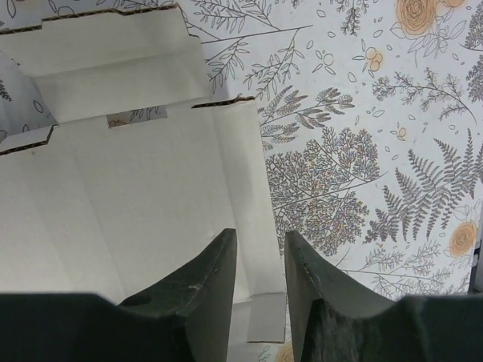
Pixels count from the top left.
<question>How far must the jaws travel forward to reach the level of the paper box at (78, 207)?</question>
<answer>It's 3.6 centimetres.</answer>
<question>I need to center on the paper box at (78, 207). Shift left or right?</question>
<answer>Left, that's it.</answer>
